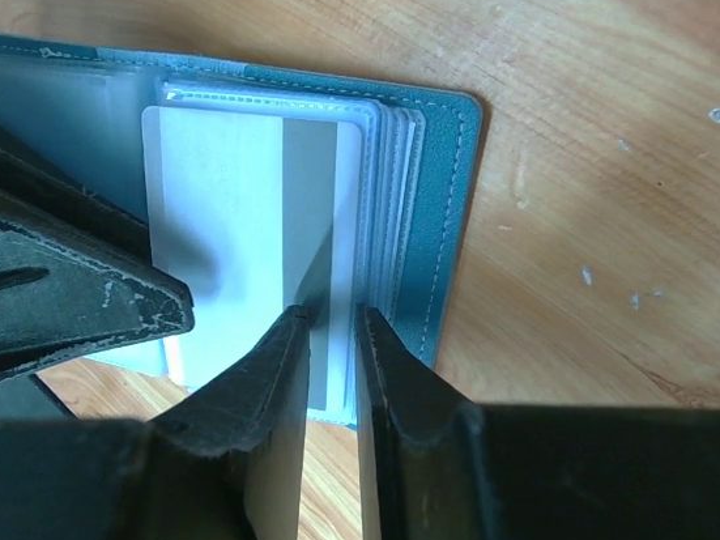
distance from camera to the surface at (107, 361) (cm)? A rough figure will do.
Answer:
18 centimeters.
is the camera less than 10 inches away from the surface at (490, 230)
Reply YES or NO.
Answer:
YES.
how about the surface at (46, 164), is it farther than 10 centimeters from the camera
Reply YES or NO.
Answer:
YES.
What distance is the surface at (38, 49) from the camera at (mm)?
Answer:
154 millimeters.
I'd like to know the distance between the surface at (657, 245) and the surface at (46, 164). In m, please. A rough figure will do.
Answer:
0.15 meters.
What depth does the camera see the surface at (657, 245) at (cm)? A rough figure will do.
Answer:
12 centimeters.
